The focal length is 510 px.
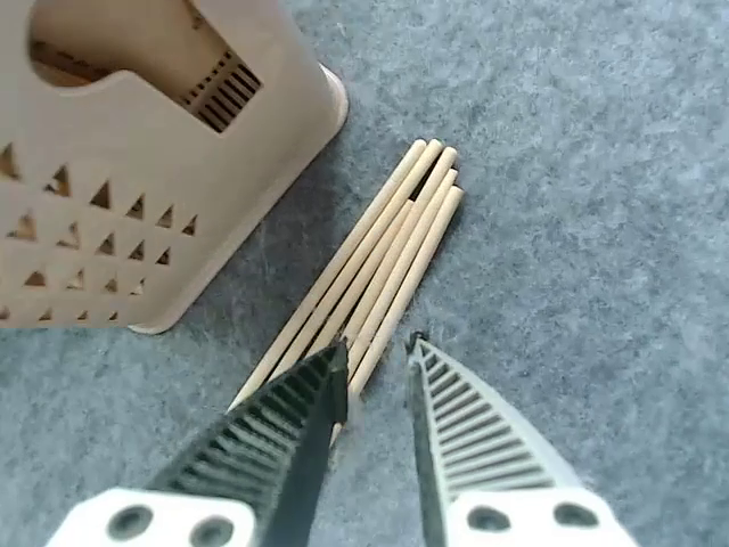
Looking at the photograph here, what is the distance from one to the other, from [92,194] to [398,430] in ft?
0.440

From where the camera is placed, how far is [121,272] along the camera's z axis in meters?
0.183

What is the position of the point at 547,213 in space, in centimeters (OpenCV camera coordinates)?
(7.0, -2.2, 19.8)

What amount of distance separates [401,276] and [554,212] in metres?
0.063

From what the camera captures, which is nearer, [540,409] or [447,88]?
[540,409]

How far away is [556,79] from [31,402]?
0.904ft

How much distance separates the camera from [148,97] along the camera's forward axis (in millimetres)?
139

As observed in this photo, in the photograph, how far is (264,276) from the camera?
0.735ft

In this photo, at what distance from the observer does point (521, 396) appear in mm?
191

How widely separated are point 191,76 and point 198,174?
3.5 cm

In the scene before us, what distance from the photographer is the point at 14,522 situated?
239 millimetres

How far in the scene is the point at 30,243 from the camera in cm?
14.3

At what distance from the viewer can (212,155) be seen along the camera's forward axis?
177 millimetres

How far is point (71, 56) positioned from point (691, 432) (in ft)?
0.707

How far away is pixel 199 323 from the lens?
0.750 ft

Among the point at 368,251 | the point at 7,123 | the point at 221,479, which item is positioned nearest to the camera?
the point at 221,479

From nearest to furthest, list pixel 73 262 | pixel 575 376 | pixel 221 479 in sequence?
pixel 221 479 → pixel 73 262 → pixel 575 376

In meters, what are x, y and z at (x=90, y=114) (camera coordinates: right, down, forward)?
(-0.069, -0.039, 0.129)

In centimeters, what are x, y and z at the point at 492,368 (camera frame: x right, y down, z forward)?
(4.8, 3.7, 19.4)

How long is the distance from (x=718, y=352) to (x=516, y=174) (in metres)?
0.094

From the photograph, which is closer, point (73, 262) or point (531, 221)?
point (73, 262)

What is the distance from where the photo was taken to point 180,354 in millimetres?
229
